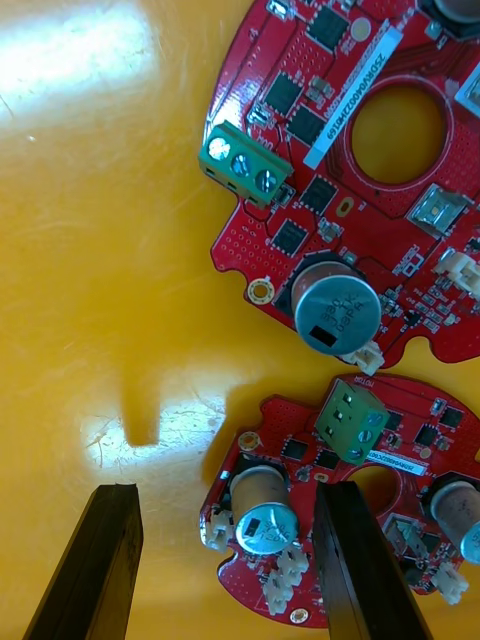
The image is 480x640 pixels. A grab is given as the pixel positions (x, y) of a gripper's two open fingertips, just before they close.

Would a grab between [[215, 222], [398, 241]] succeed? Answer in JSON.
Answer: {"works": false, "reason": "slips"}

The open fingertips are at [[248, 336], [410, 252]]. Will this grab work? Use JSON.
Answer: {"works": true}

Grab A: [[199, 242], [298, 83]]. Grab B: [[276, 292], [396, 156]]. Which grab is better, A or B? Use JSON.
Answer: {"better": "A", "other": "misses"}

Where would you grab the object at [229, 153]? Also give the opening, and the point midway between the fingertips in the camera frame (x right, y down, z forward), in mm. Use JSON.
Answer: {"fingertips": [[199, 236], [294, 90]], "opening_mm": 33, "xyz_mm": [3, -29, 79]}

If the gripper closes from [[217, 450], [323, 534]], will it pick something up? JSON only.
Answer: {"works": true}

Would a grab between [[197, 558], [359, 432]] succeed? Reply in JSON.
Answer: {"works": true}

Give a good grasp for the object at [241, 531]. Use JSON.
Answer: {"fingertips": [[193, 495], [338, 499]]}

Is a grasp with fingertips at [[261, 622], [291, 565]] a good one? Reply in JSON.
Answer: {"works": false, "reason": "slips"}

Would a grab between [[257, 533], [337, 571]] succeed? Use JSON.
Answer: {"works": false, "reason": "slips"}

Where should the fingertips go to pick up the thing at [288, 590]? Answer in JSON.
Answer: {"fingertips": [[223, 570], [330, 614]]}

